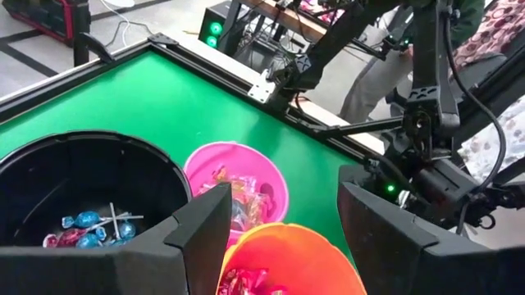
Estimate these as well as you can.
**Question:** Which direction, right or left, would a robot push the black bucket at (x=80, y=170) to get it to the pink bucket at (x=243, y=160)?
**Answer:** right

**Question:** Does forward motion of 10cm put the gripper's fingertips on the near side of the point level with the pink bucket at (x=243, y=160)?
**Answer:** yep

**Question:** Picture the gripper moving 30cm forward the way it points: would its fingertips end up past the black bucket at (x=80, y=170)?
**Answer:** yep

